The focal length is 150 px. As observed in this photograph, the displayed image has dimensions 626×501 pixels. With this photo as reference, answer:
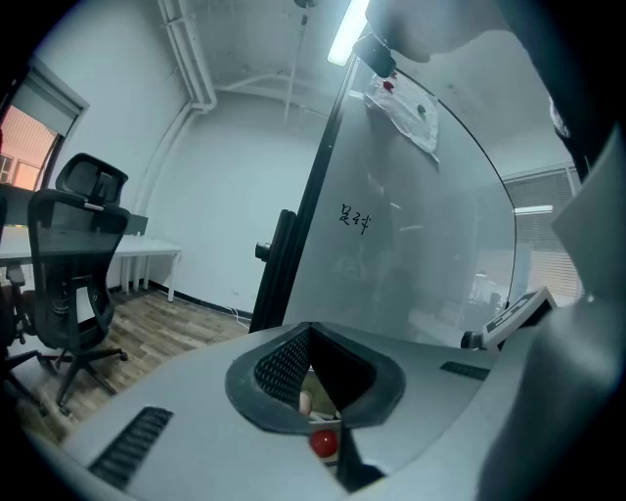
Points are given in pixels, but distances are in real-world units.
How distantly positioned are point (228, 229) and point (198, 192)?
69.4 cm

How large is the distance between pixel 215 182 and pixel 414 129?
220.1 cm

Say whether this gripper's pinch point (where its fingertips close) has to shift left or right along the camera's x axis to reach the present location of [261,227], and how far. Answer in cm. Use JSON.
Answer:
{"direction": "left", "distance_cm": 63.8}

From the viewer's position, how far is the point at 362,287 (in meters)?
0.20

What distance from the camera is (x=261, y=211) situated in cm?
186.7

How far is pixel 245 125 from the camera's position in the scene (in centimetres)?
173.2

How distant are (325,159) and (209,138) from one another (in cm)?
256.7

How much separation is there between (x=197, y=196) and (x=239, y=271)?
1.18 m

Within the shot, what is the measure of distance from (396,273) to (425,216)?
122mm

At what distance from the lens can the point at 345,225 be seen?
0.20 meters

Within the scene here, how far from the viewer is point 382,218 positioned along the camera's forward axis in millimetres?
205

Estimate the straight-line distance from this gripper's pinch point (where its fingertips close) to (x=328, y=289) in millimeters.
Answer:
85

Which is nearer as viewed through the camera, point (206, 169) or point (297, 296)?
point (297, 296)

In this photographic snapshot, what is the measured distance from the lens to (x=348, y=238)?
196 mm

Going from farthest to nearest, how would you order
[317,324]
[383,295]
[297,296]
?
[383,295]
[297,296]
[317,324]

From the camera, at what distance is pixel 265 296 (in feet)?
0.55

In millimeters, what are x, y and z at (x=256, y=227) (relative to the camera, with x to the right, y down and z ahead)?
(-693, -299, 1861)

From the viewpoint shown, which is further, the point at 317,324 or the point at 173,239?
the point at 173,239

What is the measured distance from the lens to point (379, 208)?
0.668 ft

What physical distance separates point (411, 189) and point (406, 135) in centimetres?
12.0

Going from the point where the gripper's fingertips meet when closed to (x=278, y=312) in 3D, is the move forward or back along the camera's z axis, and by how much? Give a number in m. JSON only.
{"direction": "forward", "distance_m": 0.068}

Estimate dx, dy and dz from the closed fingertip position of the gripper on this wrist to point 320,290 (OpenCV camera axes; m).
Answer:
(0.006, 0.000, 0.081)

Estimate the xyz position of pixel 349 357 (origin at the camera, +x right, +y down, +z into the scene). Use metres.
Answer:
(0.020, 0.055, 0.064)

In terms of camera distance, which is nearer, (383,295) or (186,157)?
(383,295)

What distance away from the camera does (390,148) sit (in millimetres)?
207

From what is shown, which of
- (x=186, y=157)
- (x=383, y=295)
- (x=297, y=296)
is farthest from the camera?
(x=186, y=157)

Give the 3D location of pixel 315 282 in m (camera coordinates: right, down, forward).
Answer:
(0.008, 0.042, 0.190)
